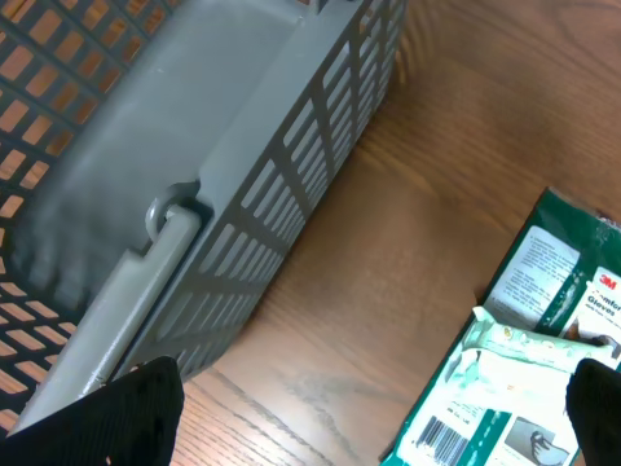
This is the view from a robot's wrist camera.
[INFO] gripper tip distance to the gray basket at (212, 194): 83 millimeters
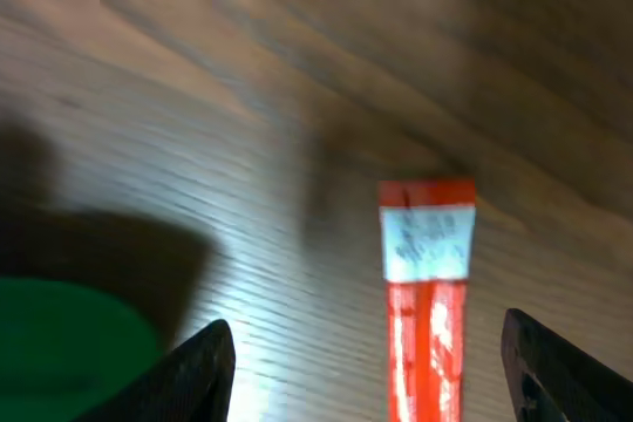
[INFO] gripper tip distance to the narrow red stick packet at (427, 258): 48 millimeters
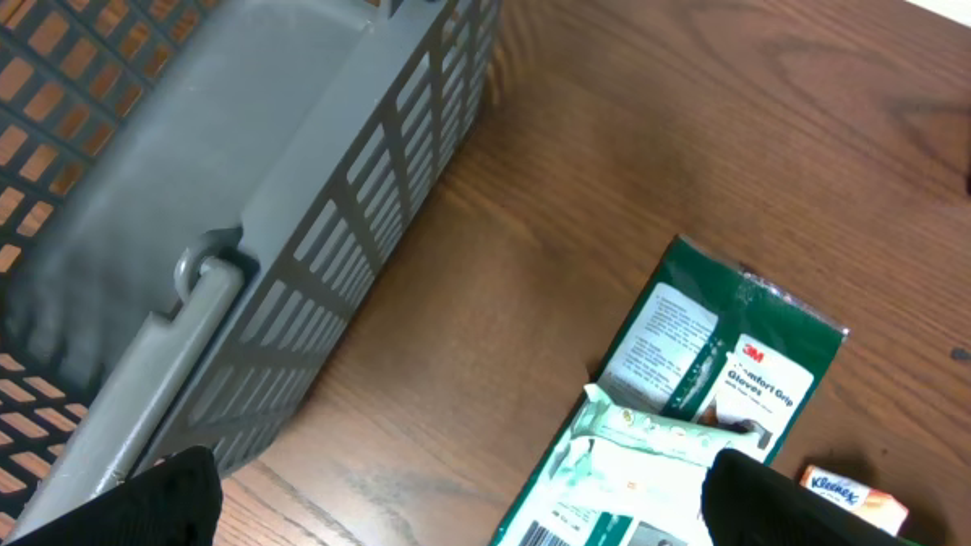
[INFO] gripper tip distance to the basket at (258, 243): 80 millimeters
